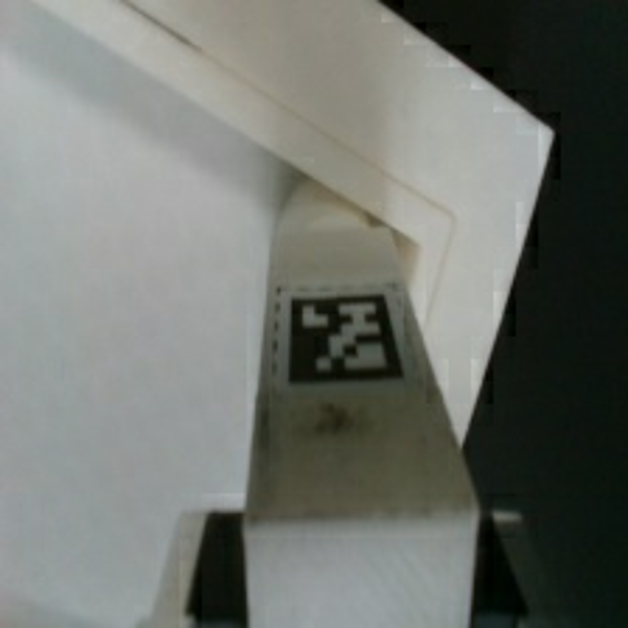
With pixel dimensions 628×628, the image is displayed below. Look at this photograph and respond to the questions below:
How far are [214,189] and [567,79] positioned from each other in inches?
4.47

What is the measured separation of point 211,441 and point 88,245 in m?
0.05

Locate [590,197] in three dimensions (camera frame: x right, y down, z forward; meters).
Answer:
(0.092, -0.021, 0.151)

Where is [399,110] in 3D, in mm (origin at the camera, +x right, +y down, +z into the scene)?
(20, -28, 111)

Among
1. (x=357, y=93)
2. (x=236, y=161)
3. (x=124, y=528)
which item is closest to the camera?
(x=357, y=93)

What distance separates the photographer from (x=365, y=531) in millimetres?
57

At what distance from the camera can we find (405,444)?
0.212ft

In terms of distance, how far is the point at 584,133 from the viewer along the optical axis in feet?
0.48

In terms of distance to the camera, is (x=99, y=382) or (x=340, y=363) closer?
(x=340, y=363)

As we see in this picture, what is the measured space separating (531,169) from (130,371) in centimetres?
12.6

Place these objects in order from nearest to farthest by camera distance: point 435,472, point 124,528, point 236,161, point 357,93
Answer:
point 435,472
point 357,93
point 236,161
point 124,528

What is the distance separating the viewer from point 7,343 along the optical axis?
14.1 centimetres

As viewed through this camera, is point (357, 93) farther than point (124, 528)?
No

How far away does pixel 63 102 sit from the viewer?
12.7 centimetres

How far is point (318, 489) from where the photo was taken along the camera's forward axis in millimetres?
60

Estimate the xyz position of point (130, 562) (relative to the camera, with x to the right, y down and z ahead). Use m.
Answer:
(-0.069, 0.052, 0.163)

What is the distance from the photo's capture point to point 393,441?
65 mm

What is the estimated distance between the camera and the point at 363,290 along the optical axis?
0.294ft

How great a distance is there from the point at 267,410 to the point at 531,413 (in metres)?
0.13

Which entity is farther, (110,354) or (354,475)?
(110,354)

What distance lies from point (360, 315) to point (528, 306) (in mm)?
100

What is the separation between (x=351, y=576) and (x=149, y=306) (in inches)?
4.12

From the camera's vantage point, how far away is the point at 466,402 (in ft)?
0.43
